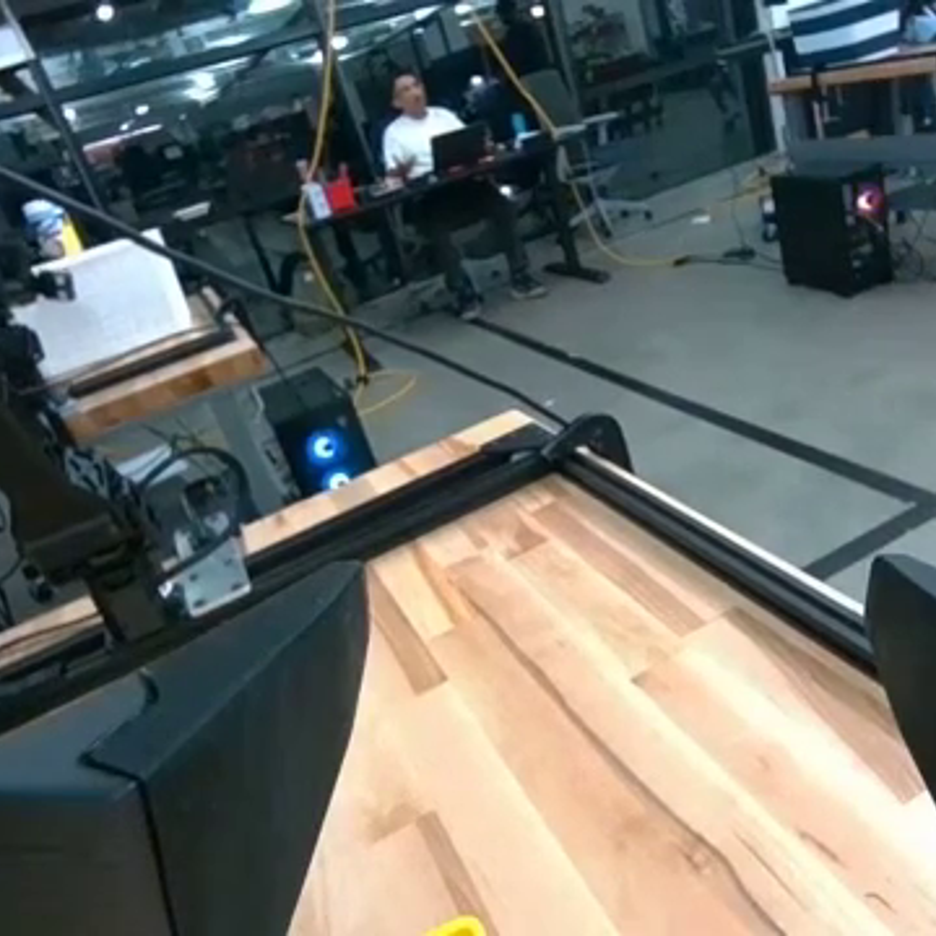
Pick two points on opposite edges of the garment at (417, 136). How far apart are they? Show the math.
True span ≈ 36.5 cm
Opposite edges: (396, 167), (438, 108)
Span in the image = sqrt((438 - 396)^2 + (167 - 108)^2) = 72 px
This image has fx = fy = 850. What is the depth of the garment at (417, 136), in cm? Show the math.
Distance from the camera = focal length * true span / span in the image = 850 * 36.5 / 72 = 430.9 cm
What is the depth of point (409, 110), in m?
4.18
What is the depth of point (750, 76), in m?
4.97
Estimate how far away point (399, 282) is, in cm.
489.6
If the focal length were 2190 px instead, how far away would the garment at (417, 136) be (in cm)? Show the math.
Distance from the camera = focal length * true span / span in the image = 2190 * 36.5 / 72 = 1110.2 cm
